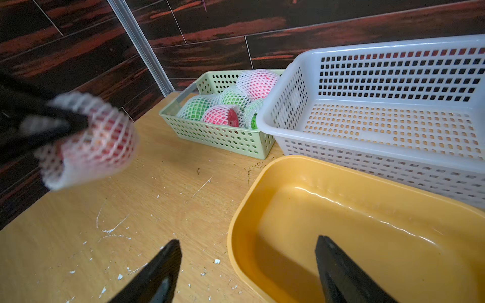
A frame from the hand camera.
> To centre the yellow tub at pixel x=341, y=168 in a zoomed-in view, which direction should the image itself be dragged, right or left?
left
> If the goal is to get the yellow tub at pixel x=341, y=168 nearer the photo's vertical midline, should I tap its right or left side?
right
